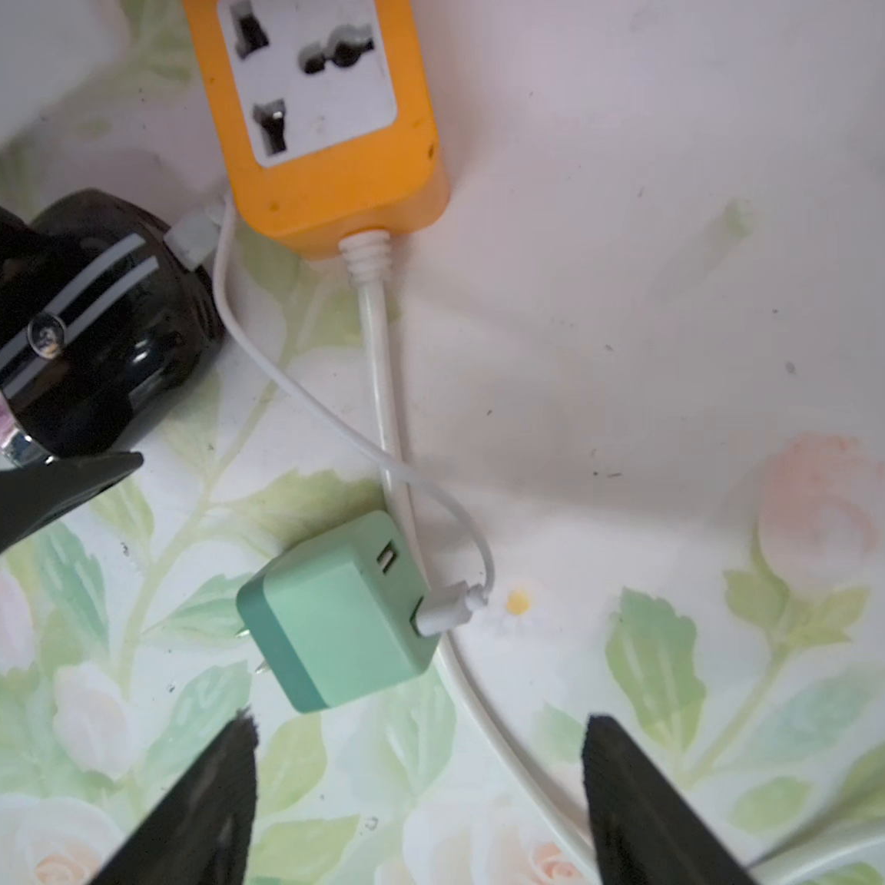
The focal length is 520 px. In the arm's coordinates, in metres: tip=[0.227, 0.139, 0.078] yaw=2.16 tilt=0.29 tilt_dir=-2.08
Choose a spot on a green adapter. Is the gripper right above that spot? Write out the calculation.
Green adapter: pixel (335, 610)
Spot straight below the gripper: (445, 613)
Offset right in the picture ≈ -0.029 m
Offset up in the picture ≈ 0.000 m
Picture right, in the arm's axes = (cos(yaw), sin(yaw)) = (cos(2.16), sin(2.16)) = (-0.556, 0.831)
Picture up, in the arm's axes = (-sin(yaw), cos(yaw)) = (-0.831, -0.556)
Move = offset right · picture right + offset up · picture up = -0.029 · (-0.556, 0.831) + 0.000 · (-0.831, -0.556) = (0.016, -0.024) m
Goal = tip + move = (0.227, 0.139) + (0.016, -0.024) = (0.243, 0.115) m
Distance to move = √(0.016² + (-0.024)²) = 0.029 m
Lined up (within 0.02 m)? 0.029 ≥ 0.02, so no
